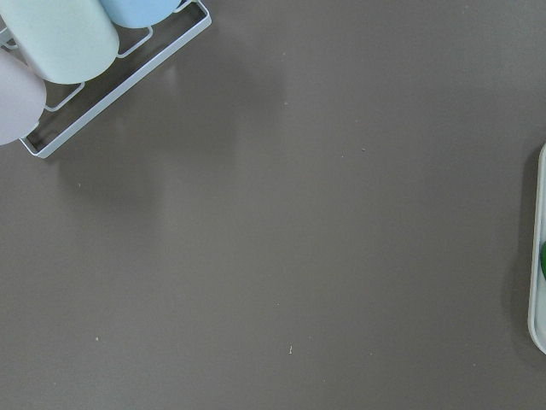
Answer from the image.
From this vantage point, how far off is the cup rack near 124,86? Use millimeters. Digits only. 402
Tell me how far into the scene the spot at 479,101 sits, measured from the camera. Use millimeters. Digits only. 396
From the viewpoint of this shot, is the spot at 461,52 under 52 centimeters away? yes
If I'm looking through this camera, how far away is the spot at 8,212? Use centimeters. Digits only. 39.9
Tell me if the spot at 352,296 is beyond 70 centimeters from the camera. no
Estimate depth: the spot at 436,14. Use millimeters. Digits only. 405
